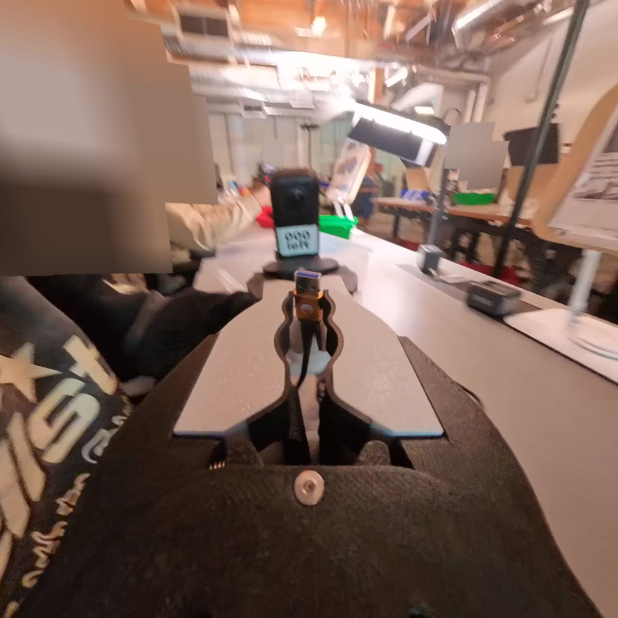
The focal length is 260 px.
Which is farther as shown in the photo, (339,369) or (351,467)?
(339,369)

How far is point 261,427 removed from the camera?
0.224 feet

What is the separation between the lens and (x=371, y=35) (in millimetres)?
4191

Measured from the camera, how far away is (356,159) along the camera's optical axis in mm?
1176

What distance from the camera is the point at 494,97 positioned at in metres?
4.501

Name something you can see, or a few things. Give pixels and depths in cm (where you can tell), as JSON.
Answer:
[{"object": "thin stand pole", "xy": [535, 150], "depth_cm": 124.2}, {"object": "grey hub", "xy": [491, 297], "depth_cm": 49.0}, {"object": "green bin", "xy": [336, 224]}, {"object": "tilted light panel", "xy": [397, 134], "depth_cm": 75.8}]

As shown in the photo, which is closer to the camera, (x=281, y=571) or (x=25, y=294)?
(x=281, y=571)

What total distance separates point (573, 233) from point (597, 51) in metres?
5.246

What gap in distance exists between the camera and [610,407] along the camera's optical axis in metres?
0.304

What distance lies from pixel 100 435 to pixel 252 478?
1.003 ft

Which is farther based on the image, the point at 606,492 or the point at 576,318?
the point at 576,318

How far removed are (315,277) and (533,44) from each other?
6.414 metres

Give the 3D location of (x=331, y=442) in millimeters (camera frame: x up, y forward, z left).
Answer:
(-136, 263, -22)

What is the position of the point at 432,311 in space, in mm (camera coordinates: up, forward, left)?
(-5, 518, -247)

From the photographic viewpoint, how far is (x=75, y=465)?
240 millimetres

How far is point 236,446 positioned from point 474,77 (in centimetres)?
650.3

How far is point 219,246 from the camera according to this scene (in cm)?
91.0

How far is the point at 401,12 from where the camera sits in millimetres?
3810
